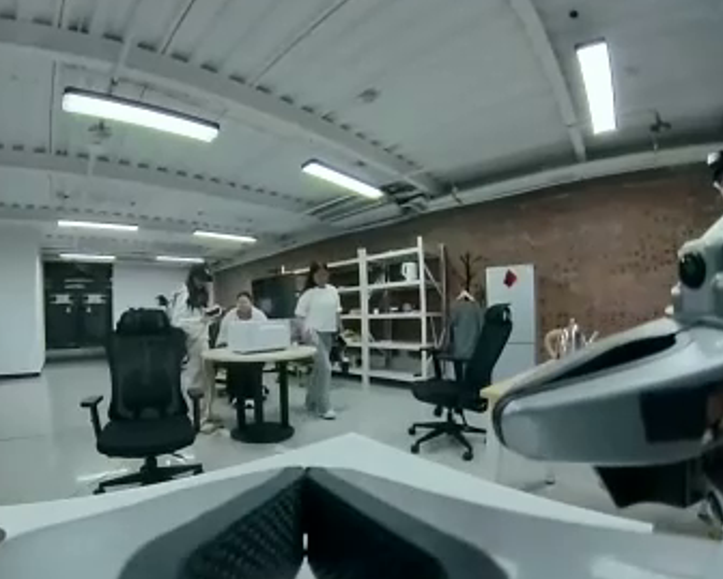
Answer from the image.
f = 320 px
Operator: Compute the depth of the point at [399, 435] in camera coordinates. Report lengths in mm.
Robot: around 2008 mm
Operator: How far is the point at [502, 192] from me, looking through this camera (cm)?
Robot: around 294.9 cm
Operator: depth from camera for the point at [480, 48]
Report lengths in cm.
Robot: around 156.2 cm
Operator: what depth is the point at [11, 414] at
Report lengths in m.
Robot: around 1.585 m
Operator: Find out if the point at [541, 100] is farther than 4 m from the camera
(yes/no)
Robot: no
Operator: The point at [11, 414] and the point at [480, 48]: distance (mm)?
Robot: around 4152 mm
